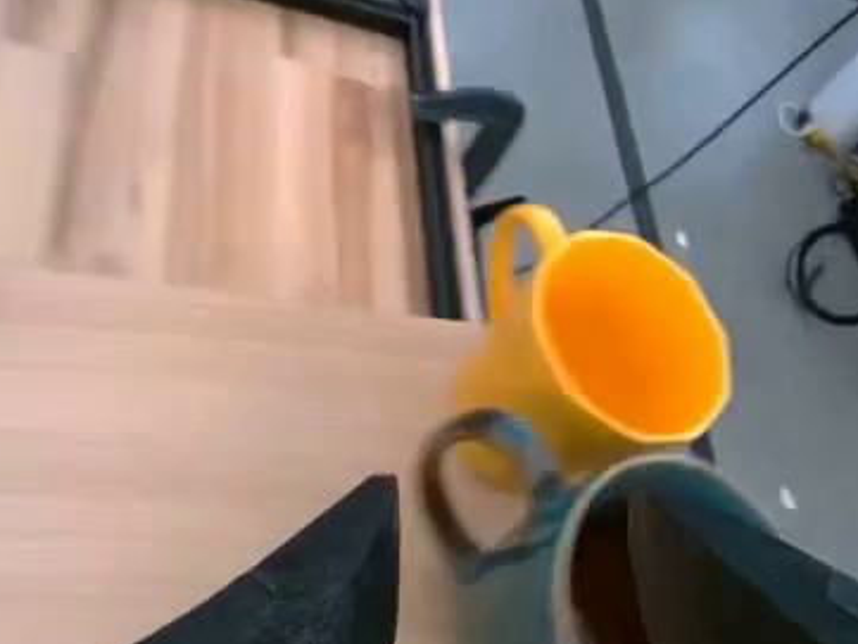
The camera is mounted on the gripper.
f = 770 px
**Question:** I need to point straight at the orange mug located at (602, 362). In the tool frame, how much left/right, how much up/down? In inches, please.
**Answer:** Move the gripper 2.2 inches to the right and 2.5 inches down.

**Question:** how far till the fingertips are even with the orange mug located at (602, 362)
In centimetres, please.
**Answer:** Approximately 22.8 centimetres.

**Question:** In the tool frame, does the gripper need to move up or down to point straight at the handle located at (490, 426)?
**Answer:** To aim directly at the handle located at (490, 426), the end effector must shift, in its own frame, down.

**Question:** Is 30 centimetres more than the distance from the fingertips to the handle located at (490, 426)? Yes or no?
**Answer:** Yes

